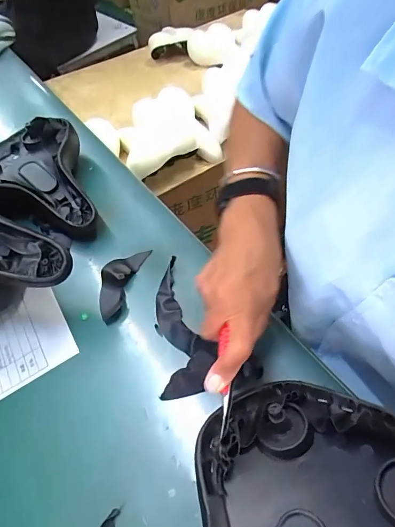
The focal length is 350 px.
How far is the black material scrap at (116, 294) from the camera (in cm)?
43.2
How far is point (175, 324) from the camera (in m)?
0.385
